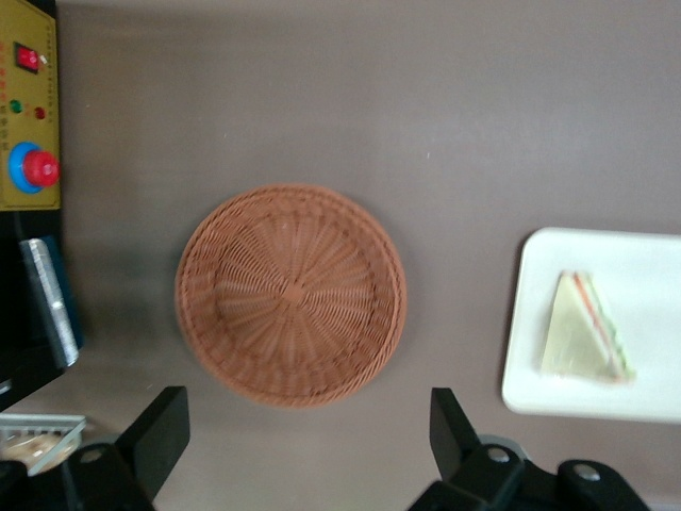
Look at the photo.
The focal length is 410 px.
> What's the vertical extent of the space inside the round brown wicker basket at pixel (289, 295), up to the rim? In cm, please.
About 4.7 centimeters
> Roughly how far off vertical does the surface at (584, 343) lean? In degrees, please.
About 90°
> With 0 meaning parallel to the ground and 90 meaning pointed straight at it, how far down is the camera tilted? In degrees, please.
About 80°
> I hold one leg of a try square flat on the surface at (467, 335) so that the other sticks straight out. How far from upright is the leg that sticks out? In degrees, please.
About 0°
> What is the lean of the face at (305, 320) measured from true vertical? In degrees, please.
About 89°
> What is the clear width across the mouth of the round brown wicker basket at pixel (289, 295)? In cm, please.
About 27.4 centimeters
